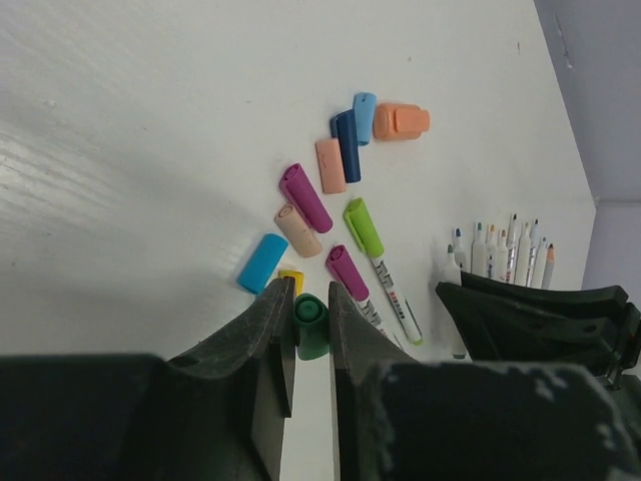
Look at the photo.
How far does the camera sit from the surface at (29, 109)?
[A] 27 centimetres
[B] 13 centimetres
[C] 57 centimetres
B
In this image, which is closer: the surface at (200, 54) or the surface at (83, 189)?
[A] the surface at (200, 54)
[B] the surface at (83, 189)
B
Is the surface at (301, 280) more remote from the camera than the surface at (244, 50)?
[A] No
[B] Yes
B
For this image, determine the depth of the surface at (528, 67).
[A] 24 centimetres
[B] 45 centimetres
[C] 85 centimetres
B
